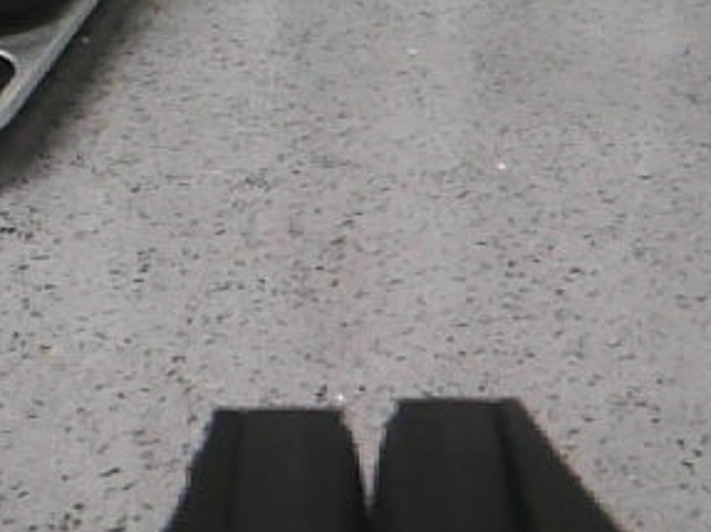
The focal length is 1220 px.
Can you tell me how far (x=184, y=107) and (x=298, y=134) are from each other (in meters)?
0.038

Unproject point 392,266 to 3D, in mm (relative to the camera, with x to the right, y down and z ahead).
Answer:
(9, 0, 288)

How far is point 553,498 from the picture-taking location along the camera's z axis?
90 millimetres

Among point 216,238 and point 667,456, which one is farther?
point 216,238

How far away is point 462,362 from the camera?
10.17 inches

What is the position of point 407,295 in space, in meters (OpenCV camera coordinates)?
(0.012, 0.007, 0.279)

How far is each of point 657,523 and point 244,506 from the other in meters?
0.148

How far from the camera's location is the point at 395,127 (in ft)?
1.150

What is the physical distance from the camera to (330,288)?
0.920 feet

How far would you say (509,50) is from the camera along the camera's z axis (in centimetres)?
40.1

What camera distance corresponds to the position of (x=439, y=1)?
436 mm

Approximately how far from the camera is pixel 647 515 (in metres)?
0.224

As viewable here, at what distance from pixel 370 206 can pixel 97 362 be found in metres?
0.089

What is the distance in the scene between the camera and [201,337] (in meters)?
0.262

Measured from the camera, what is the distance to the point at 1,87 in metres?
0.315

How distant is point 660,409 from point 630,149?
4.51 inches

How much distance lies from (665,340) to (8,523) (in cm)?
14.0

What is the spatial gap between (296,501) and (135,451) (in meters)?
0.148

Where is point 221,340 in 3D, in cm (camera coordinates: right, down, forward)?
(-2.9, 1.6, 26.2)

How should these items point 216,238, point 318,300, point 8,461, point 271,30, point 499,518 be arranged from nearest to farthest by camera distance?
1. point 499,518
2. point 8,461
3. point 318,300
4. point 216,238
5. point 271,30

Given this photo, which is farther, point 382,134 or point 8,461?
point 382,134

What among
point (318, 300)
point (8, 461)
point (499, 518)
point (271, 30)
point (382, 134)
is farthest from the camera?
point (271, 30)

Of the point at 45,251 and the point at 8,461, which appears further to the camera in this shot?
the point at 45,251
